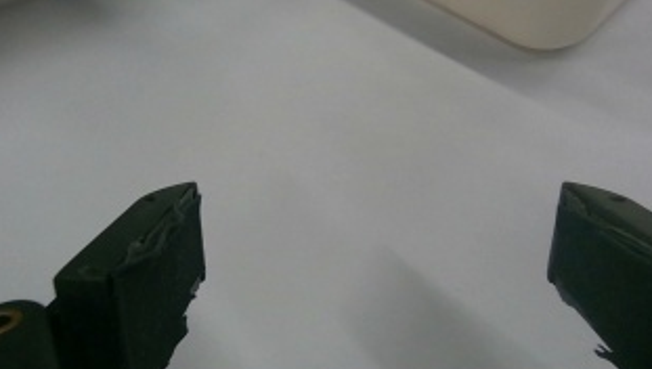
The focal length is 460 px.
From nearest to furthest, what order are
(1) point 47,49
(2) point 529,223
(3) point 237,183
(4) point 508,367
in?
1. (4) point 508,367
2. (2) point 529,223
3. (3) point 237,183
4. (1) point 47,49

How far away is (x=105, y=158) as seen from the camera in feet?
0.616

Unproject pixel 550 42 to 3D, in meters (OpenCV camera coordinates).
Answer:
(0.090, -0.057, 0.180)

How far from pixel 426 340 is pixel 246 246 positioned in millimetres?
67

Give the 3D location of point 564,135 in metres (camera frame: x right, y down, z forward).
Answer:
(0.090, -0.018, 0.168)

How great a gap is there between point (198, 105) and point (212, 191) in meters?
0.046

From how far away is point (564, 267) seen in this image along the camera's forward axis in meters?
0.088

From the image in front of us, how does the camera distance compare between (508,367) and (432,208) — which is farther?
(432,208)

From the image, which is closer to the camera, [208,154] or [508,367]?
[508,367]

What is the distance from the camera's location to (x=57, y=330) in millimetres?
66

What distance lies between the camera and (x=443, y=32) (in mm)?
206

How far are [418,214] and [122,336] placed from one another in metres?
0.111

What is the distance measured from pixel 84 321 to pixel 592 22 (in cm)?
19.4

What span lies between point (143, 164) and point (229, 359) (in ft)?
0.287

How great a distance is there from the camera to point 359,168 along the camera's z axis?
171 millimetres

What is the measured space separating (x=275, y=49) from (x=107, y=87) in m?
0.079

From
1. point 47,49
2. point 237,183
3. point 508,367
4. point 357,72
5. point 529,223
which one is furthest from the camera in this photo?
point 47,49

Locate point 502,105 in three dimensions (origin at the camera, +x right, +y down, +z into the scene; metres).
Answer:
(0.070, -0.031, 0.179)

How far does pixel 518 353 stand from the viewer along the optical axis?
0.426ft

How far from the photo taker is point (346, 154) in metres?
0.175

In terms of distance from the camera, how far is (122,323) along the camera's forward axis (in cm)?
6.6

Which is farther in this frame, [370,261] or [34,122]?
[34,122]

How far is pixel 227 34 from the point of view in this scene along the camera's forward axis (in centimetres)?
22.2
